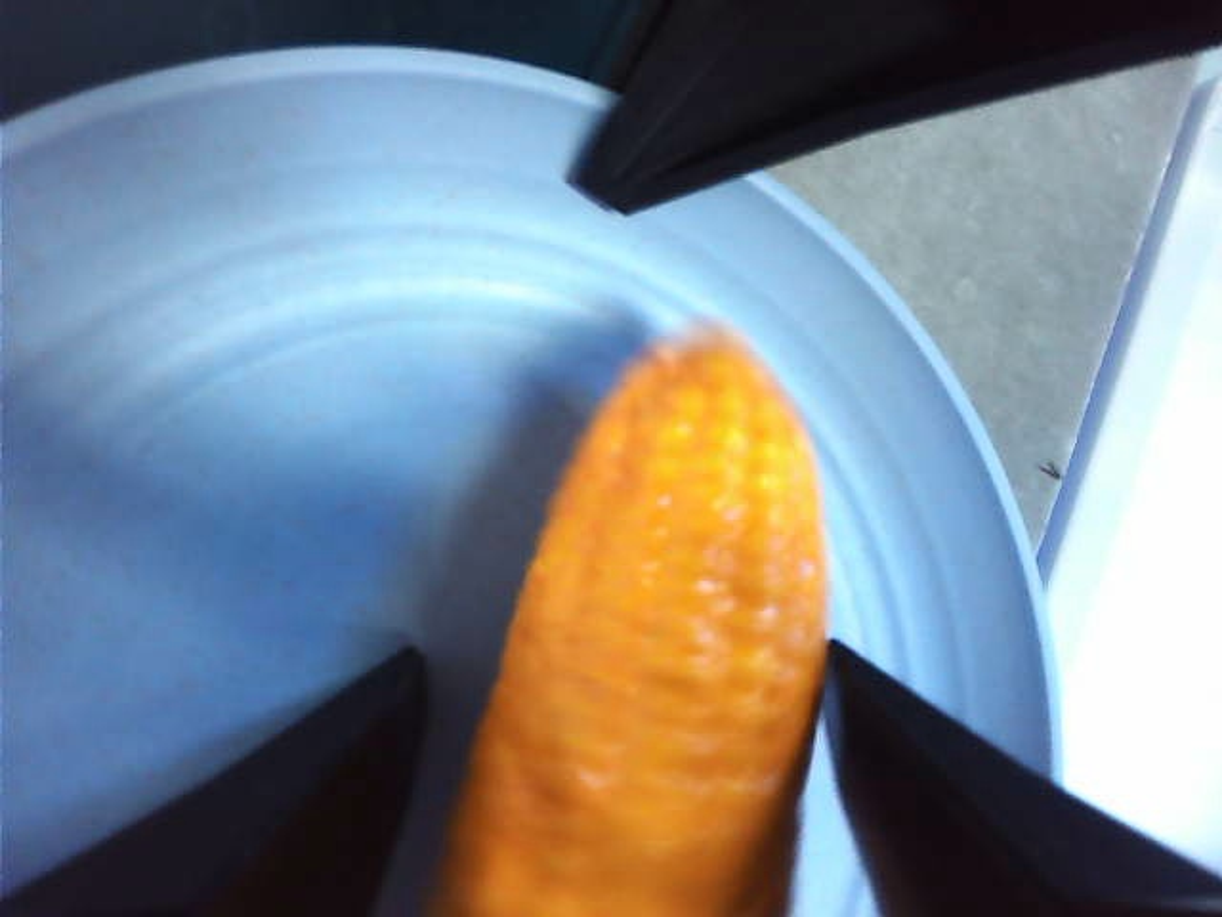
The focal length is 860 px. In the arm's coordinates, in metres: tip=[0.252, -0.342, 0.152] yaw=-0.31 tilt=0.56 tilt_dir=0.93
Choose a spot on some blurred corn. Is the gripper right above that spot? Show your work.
Blurred corn: pixel (659, 633)
Where the gripper would land: (632, 668)
Gap right in the picture ~ -0.001 m
Gap up in the picture ~ 0.005 m
Picture right, in the arm's axes = (cos(yaw), sin(yaw)) = (cos(-0.31), sin(-0.31)) = (0.952, -0.305)
Picture up, in the arm's axes = (-sin(yaw), cos(yaw)) = (0.305, 0.952)
Move = gap right * picture right + gap up * picture up = -0.001 * (0.952, -0.305) + 0.005 * (0.305, 0.952) = (0.001, 0.005) m
Target = tip + move = (0.252, -0.342) + (0.001, 0.005) = (0.253, -0.337) m
Length of the move = sqrt(0.001**2 + 0.005**2) = 0.005 m
Lined up (within 0.02 m)? 0.005 < 0.02, so yes
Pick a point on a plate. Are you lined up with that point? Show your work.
Plate: pixel (231, 383)
Where the gripper would land: (632, 668)
Gap right in the picture ~ -0.057 m
Gap up in the picture ~ 0.041 m
Picture right, in the arm's axes = (cos(yaw), sin(yaw)) = (cos(-0.31), sin(-0.31)) = (0.952, -0.305)
Picture up, in the arm's axes = (-sin(yaw), cos(yaw)) = (0.305, 0.952)
Move = gap right * picture right + gap up * picture up = -0.057 * (0.952, -0.305) + 0.041 * (0.305, 0.952) = (-0.042, 0.056) m
Target = tip + move = (0.252, -0.342) + (-0.042, 0.056) = (0.210, -0.286) m
Length of the move = sqrt((-0.042)**2 + 0.056**2) = 0.070 m
Lined up (within 0.02 m)? 0.070 >= 0.02, so no
